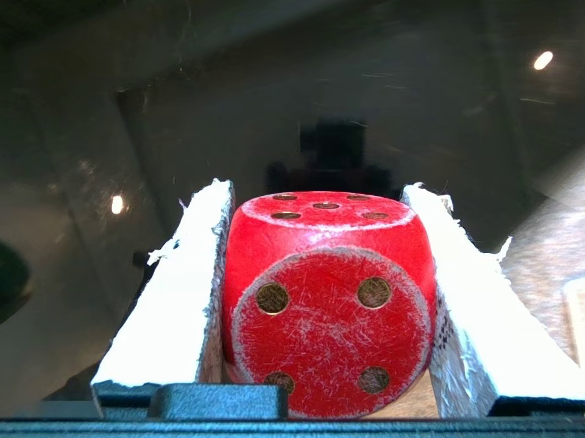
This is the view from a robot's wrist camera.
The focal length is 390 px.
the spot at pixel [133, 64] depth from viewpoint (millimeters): 207
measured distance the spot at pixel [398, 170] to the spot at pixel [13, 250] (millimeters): 223
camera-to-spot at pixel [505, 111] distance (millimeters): 190
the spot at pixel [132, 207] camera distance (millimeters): 216
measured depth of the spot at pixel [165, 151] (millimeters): 211
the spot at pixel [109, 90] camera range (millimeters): 210
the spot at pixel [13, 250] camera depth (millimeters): 226
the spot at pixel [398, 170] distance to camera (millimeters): 199
